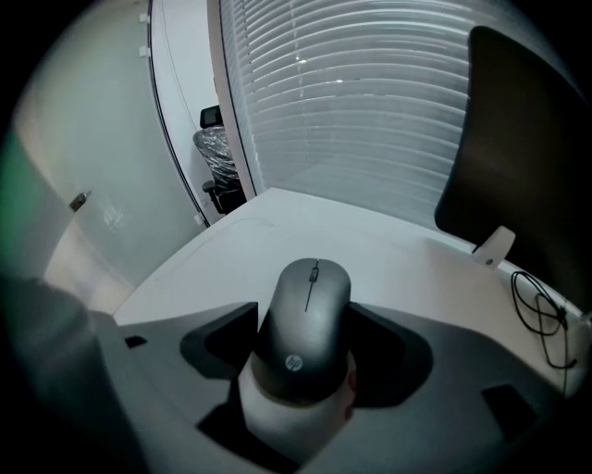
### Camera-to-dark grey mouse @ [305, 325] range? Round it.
It's roughly 8 centimeters from the lens.

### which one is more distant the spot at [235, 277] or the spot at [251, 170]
It's the spot at [251, 170].

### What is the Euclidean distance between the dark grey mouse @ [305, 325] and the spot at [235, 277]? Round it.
Estimated: 10 centimeters.

